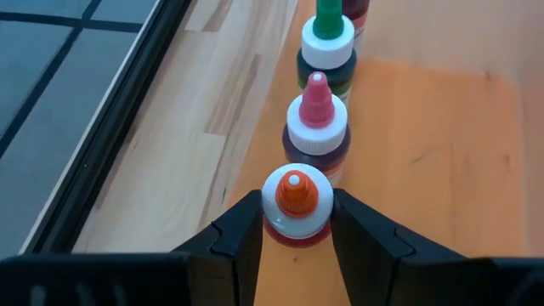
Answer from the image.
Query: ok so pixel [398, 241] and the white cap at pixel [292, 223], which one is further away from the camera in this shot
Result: white cap at pixel [292, 223]
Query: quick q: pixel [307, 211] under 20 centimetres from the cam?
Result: yes
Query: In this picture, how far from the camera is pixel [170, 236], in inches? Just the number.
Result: 8.0
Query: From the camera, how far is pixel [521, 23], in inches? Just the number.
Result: 9.5
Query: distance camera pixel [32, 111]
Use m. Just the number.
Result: 1.106
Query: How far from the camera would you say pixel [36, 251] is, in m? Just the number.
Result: 0.201
